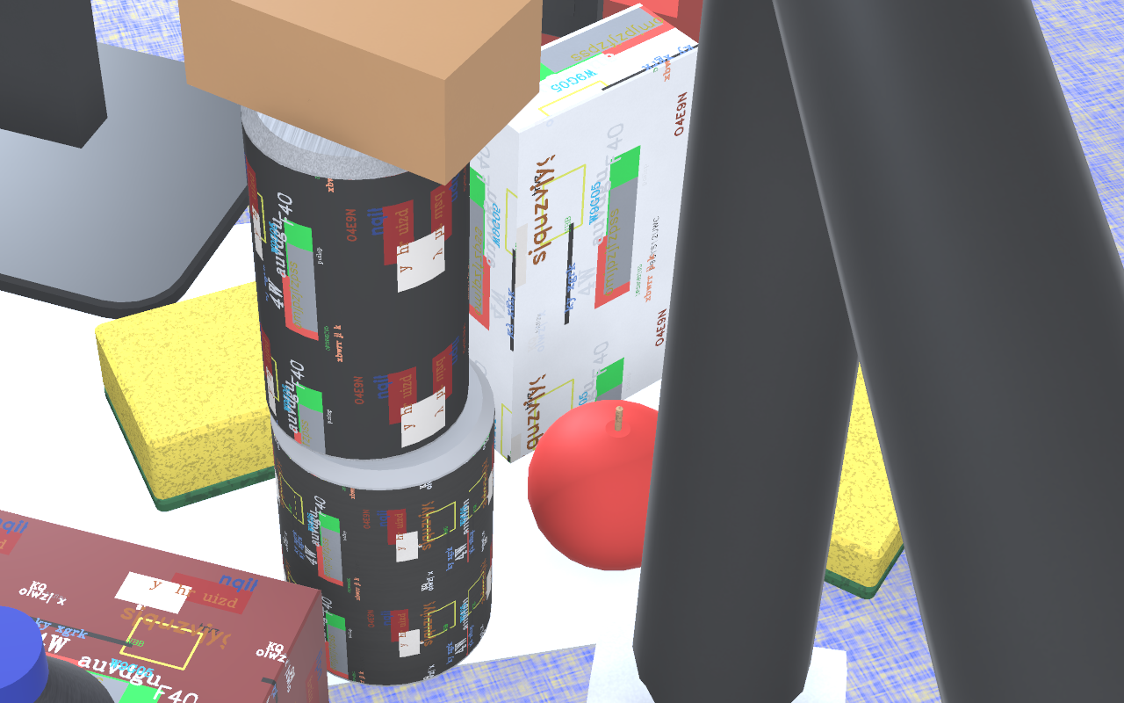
From where this photo was taken, how far away is the box at x=580, y=225? Use mm.
Answer: 745 mm.
The spot at x=297, y=435 and the spot at x=796, y=644: which one is nearer to the camera?
Answer: The spot at x=796, y=644.
Checking: how far is the can at x=395, y=547 from my camera right now? Use mm.
Answer: 668 mm.
Of the spot at x=373, y=265 and the spot at x=791, y=249, which sits deeper in the scene?
Answer: The spot at x=373, y=265.
